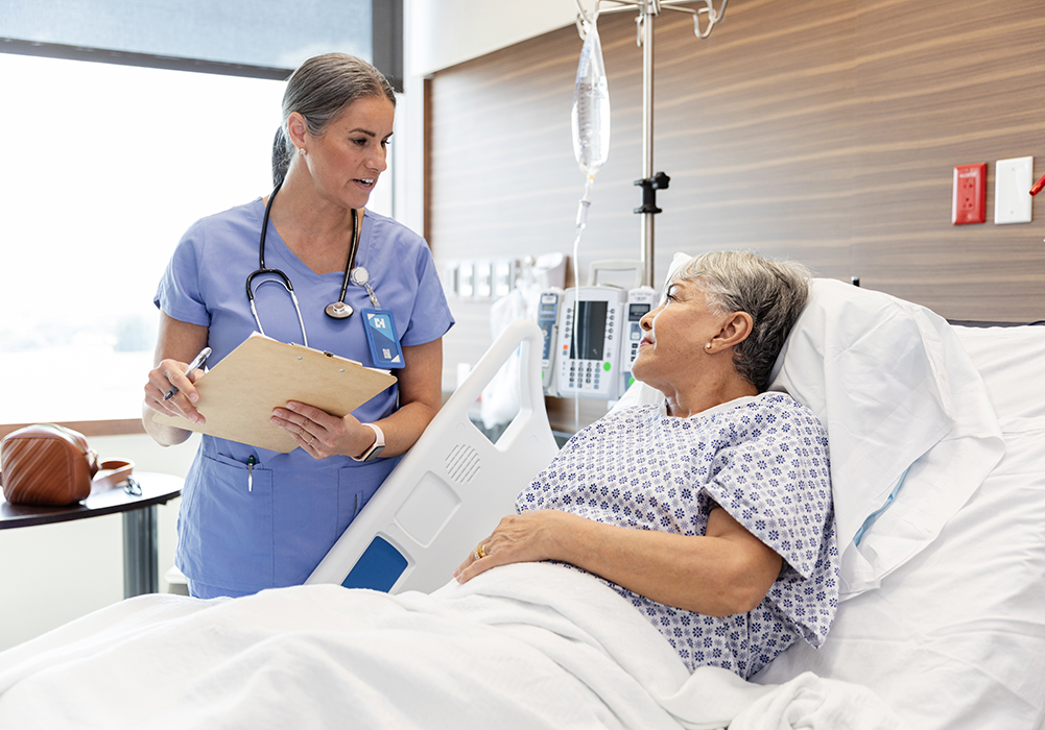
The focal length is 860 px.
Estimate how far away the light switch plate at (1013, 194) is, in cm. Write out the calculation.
Edges: (1014, 158), (1013, 223)
Actual size ≈ 13.3 cm
Size in the image = √((1014 - 1013)² + (223 - 158)²) = 65 px
Depth = focal length · actual size / size in the image = 860 · 13.3 / 65 = 176.0 cm
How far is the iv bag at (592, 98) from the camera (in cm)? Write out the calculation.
Edges: (590, 23), (590, 175)
Actual size ≈ 38.6 cm
Size in the image = 175 - 23 = 152 px
Depth = focal length · actual size / size in the image = 860 · 38.6 / 152 = 218.4 cm
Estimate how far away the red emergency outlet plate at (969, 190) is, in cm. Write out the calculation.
Edges: (970, 164), (968, 224)
Actual size ≈ 12.7 cm
Size in the image = √((970 - 968)² + (224 - 164)²) = 60 px
Depth = focal length · actual size / size in the image = 860 · 12.7 / 60 = 182.0 cm
